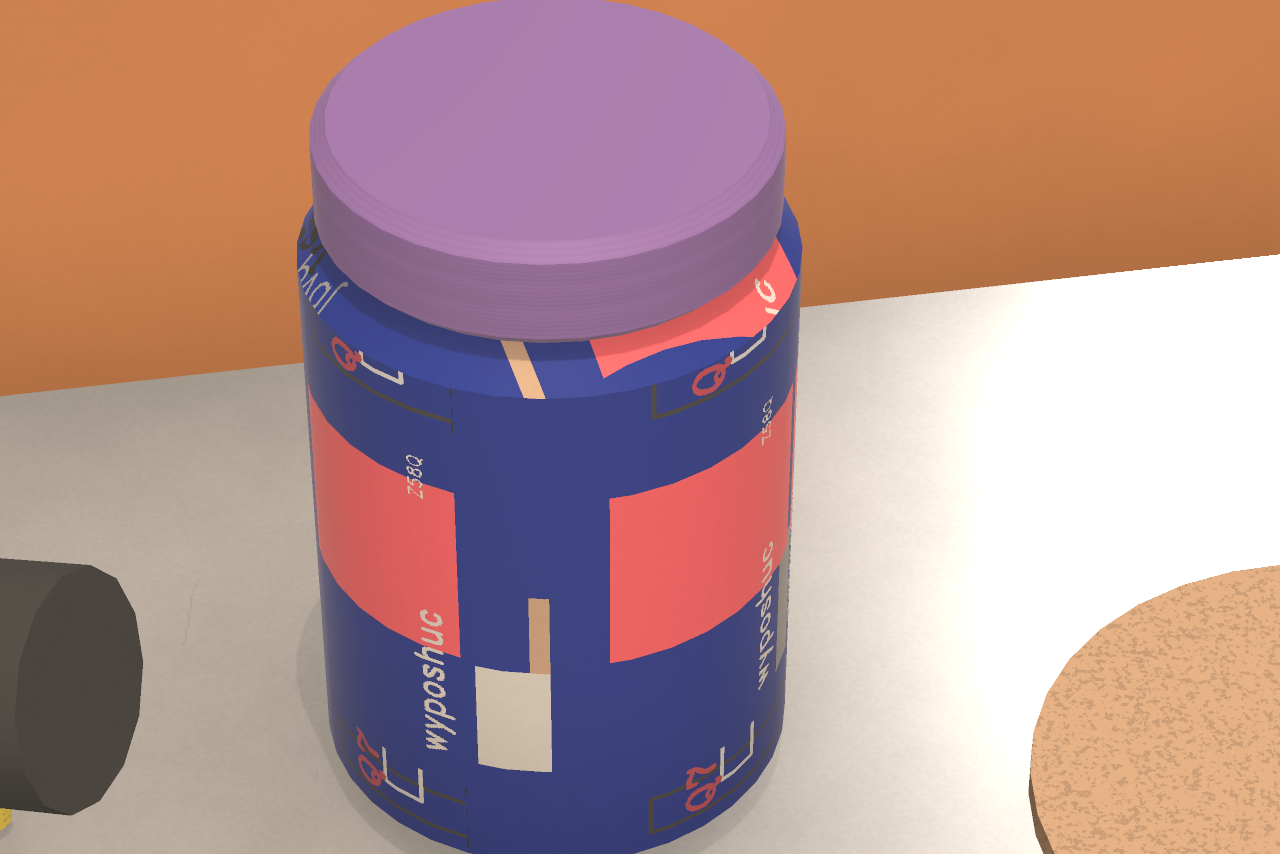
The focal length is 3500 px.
<question>Guess how far the spot at (935,210) is from the lens. [centimetres] Tell me briefly.</question>
<answer>It's roughly 57.3 cm from the lens.</answer>
<question>What's the straight distance from the jar @ (551,423) over to the spot at (935,210)? [centimetres] Tell me briefly.</question>
<answer>Approximately 16.5 cm.</answer>
<question>Measure the spot at (317,594) to the spot at (993,712), straight line. [centimetres] Tell me briefly.</question>
<answer>Around 10.2 cm.</answer>
<question>How far does the jar @ (551,423) lie from the point of view of this shot? [centimetres] Tell me briefly.</question>
<answer>Maybe 42.4 cm.</answer>
<question>is the spot at (728,150) more distant from the lens than the spot at (1215,113)</question>
<answer>no</answer>
<question>Length of the straight line joining the spot at (797,132) and the spot at (1215,113)? [centimetres] Tell me briefly.</question>
<answer>~7.0 cm</answer>
